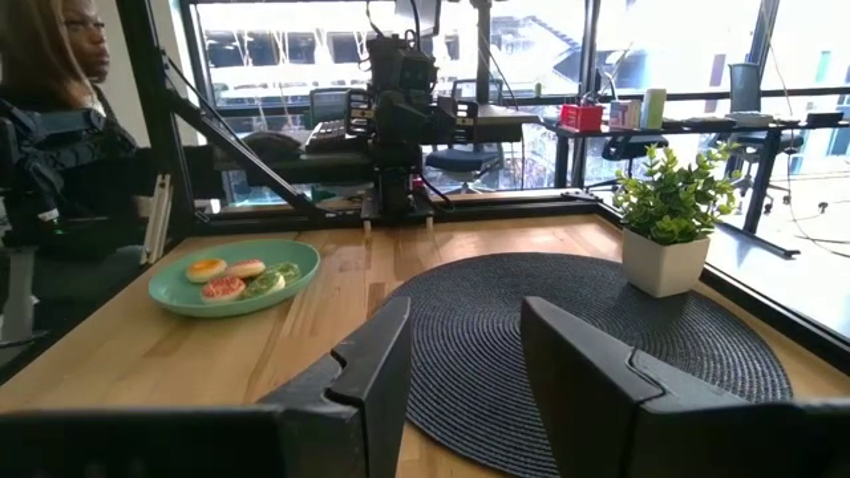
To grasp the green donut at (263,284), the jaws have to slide left.
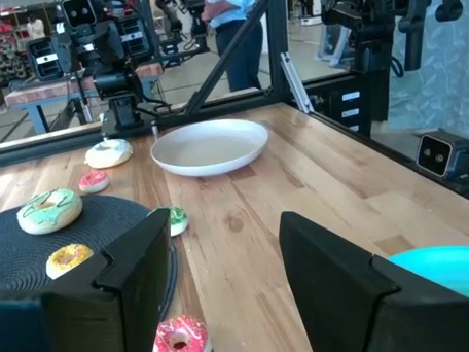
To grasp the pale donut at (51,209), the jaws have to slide left.
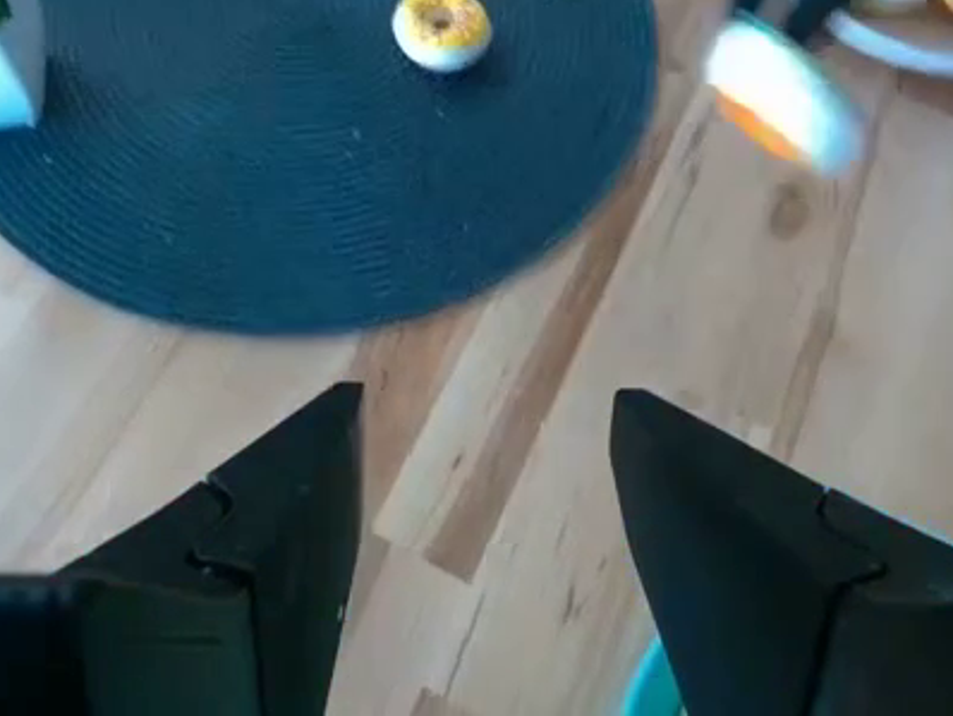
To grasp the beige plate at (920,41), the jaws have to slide right.
